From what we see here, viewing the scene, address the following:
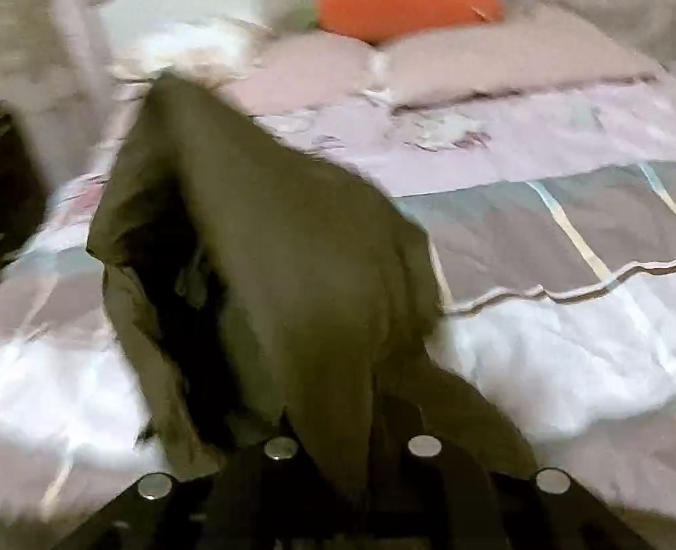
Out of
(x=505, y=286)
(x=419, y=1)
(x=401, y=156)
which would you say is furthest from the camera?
(x=419, y=1)

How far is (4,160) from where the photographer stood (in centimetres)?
124.7

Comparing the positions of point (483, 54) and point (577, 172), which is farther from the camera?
point (483, 54)

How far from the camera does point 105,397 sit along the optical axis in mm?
415

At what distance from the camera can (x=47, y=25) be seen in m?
0.960

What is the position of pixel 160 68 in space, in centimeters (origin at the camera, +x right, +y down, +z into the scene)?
(-44.7, -50.7, 87.3)

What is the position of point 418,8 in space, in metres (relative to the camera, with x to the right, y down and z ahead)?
(0.210, -0.707, 0.924)

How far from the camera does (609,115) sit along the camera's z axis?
0.655 meters

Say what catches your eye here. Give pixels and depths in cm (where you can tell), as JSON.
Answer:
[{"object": "jacket", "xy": [284, 254]}, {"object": "orange carrot cushion", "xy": [412, 5], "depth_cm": 92.5}]

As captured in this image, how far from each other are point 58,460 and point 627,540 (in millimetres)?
513

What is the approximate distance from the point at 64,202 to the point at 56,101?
25.97 inches

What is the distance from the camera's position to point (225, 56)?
852 mm

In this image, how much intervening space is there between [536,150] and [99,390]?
28.44 inches

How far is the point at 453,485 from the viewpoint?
0.072 meters

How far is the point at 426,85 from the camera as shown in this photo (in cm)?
78.0

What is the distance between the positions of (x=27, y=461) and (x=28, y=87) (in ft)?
4.285

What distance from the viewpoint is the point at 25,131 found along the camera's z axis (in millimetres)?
1314

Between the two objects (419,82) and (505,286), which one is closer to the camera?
(505,286)
